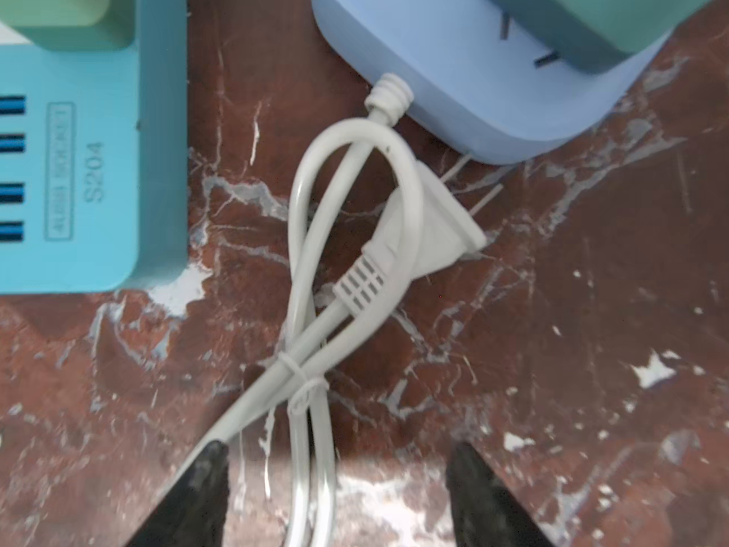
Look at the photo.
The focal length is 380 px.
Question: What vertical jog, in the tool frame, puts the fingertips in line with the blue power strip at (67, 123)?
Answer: Up by 6.9 cm

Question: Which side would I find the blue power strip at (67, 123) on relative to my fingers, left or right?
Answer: Left

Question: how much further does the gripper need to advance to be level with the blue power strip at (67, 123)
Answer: Approximately 4.2 cm

